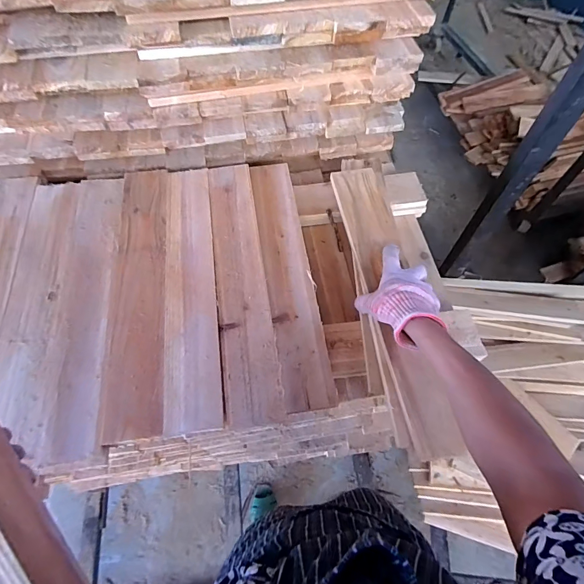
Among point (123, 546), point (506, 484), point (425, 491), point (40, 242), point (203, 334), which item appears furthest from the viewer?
point (123, 546)

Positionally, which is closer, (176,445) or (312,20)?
(312,20)

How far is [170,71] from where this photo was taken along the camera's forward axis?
58.6cm

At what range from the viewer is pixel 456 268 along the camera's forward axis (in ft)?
3.67

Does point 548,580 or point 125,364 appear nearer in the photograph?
point 548,580

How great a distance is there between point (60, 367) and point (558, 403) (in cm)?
133.4

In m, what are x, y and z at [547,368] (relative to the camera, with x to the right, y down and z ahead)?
(0.789, 0.237, 1.102)

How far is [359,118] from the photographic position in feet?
2.37

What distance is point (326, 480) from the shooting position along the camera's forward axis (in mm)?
1263

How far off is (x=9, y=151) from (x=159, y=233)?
311mm

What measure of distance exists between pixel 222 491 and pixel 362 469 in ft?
1.60

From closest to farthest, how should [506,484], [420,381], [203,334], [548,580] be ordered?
[548,580] < [506,484] < [420,381] < [203,334]

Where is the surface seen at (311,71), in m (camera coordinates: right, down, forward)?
(0.033, -0.384, 0.621)

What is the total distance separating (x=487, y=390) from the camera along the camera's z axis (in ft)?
1.23

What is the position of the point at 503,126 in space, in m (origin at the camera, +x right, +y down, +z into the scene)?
(0.984, -0.766, 1.657)

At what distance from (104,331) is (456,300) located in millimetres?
971

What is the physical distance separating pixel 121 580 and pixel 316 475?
690mm

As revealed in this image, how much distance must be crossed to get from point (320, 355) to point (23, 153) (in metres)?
0.65

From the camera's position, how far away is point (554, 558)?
0.24m

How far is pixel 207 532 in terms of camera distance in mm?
1188

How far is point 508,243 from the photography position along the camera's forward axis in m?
1.73

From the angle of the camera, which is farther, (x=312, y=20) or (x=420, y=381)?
(x=312, y=20)

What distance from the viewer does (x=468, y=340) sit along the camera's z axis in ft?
1.87
